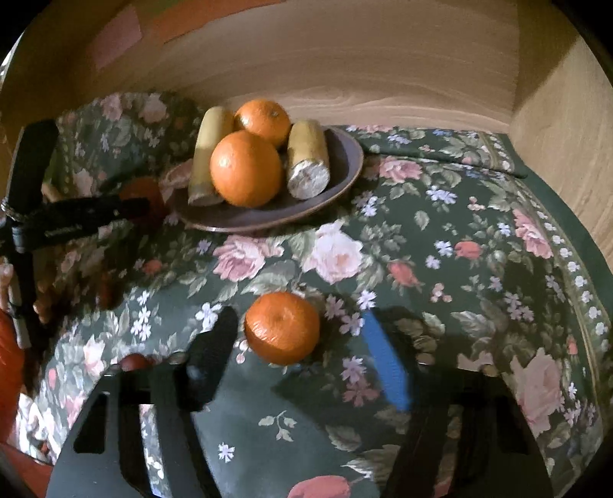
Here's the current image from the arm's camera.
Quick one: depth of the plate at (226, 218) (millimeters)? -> Maybe 187 millimeters.
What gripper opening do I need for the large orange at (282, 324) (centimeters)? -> I'd say 3 centimeters.
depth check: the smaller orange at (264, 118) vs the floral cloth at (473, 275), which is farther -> The smaller orange, I'd say.
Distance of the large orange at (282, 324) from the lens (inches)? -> About 4 inches.
